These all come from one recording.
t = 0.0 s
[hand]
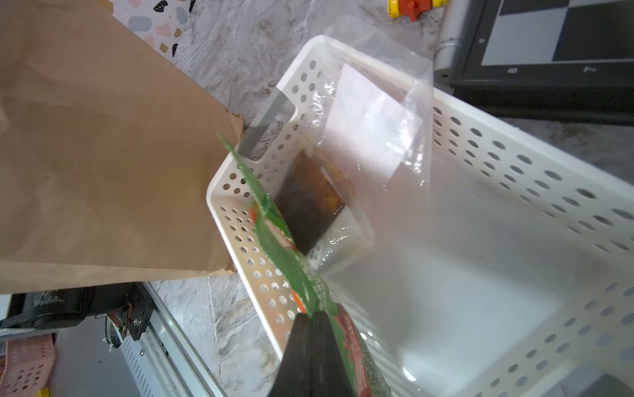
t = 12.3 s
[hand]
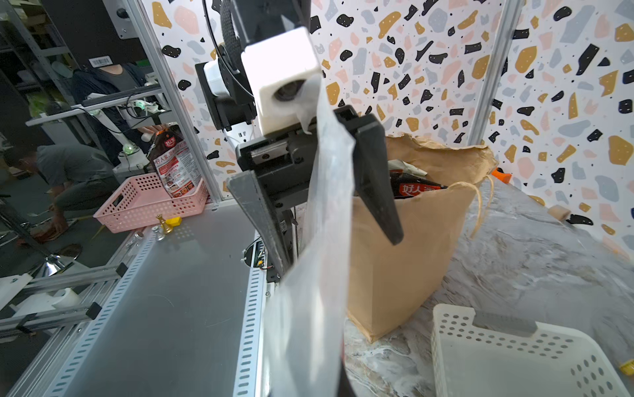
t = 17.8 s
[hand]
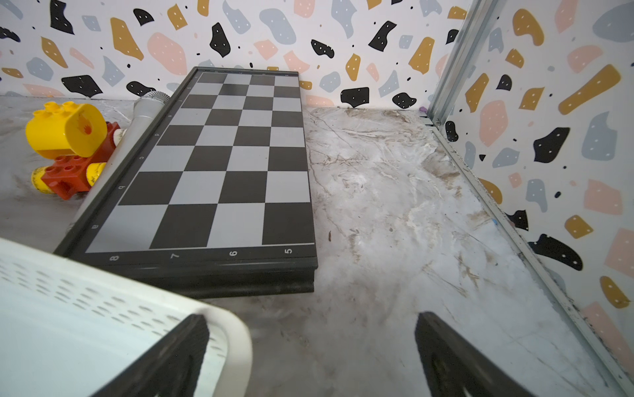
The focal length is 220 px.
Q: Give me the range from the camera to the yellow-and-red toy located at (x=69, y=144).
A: 212 millimeters or so.
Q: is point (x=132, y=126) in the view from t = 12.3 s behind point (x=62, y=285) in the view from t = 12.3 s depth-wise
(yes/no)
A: yes
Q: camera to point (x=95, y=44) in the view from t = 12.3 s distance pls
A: Close to 638 millimeters.
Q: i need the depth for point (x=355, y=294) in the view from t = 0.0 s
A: 226 millimeters.
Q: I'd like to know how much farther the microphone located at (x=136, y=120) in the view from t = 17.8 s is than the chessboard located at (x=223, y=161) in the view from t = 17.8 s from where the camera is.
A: About 42 millimeters further away.
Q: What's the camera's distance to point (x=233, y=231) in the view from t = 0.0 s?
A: 239 millimeters or so.
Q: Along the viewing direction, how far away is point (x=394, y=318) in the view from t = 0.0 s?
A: About 203 millimeters.
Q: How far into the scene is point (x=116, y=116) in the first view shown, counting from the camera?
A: Its depth is about 195 millimeters.
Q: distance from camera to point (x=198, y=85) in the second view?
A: Roughly 671 millimeters from the viewpoint.
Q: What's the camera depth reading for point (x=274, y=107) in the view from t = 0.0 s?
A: The camera is 241 millimeters from point (x=274, y=107) in the view from t = 0.0 s.
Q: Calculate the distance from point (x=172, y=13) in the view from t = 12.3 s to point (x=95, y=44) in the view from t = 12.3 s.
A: Somewhere around 268 millimeters.
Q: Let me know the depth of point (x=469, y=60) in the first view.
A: The camera is 182 millimeters from point (x=469, y=60) in the first view.
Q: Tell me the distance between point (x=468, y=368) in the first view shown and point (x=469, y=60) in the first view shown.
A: Best guess: 228 millimeters.
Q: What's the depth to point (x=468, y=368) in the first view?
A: It's about 170 millimeters away.
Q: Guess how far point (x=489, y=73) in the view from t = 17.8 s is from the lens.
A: 344 millimeters from the camera.
